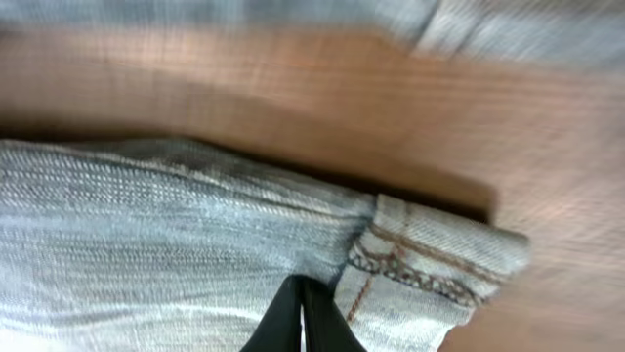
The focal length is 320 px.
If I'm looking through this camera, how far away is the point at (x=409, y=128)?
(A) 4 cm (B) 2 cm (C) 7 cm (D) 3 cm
C
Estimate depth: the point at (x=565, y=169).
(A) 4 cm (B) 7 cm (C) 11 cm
B
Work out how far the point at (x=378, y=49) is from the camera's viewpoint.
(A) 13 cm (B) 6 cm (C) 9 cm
B
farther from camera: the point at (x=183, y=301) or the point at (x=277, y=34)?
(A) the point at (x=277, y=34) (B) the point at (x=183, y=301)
B
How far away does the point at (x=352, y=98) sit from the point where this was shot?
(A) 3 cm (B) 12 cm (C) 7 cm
C
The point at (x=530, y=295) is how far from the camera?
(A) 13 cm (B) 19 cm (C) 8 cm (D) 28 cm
C
